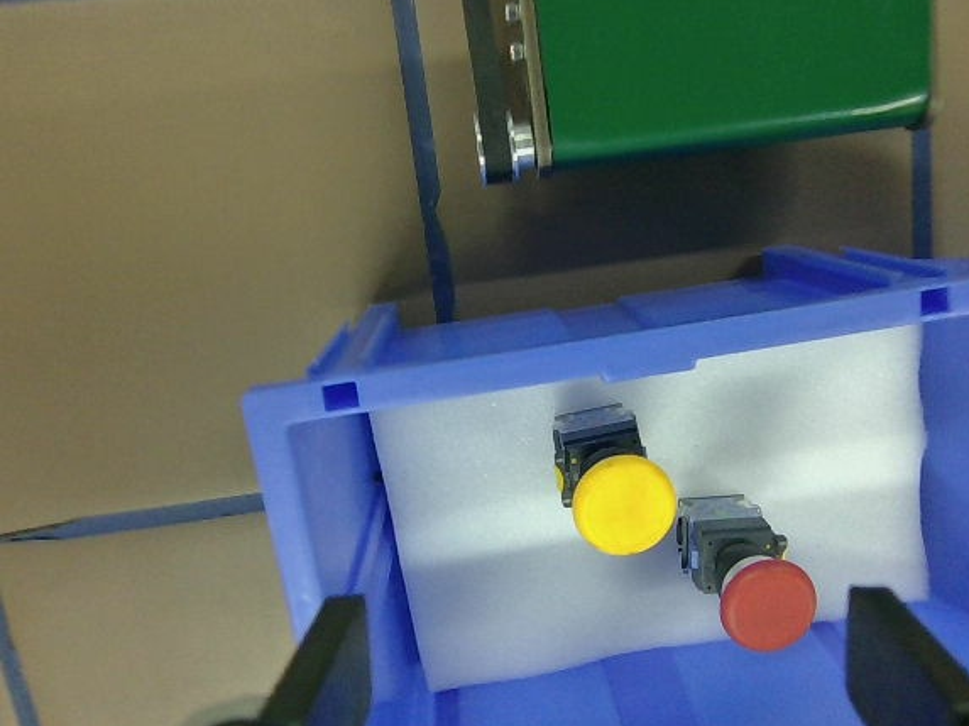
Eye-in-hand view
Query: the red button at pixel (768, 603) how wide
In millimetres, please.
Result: Just about 38 millimetres.
